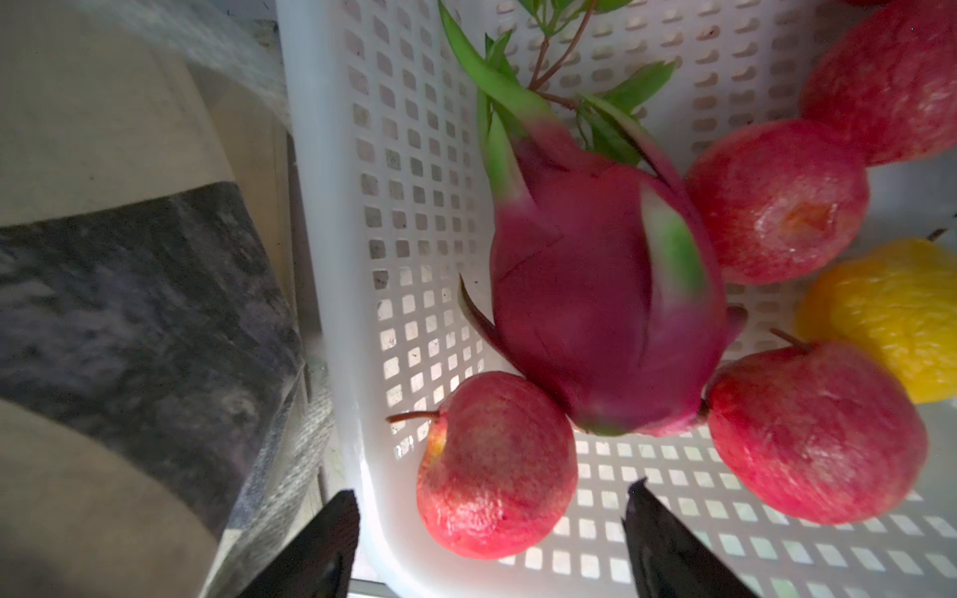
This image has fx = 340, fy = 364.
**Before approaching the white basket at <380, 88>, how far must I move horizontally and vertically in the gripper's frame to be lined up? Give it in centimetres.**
Move the gripper 3.6cm left and 10.0cm up.

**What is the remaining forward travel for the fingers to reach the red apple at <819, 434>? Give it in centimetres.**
I'd say 1.5cm.

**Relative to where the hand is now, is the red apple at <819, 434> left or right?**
Hmm, right.

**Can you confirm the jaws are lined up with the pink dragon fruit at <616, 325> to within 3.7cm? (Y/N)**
N.

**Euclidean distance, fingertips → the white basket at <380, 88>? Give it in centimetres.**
That's about 13.4cm.

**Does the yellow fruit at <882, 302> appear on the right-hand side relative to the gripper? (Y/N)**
Y.

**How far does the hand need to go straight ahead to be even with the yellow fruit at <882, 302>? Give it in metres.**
0.048m or so.

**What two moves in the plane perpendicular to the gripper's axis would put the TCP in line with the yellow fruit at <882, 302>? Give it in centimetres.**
It's 14.7cm right and 3.6cm up in the gripper's frame.

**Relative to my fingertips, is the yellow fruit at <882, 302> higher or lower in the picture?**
In the picture, the yellow fruit at <882, 302> appears higher than the fingertips.

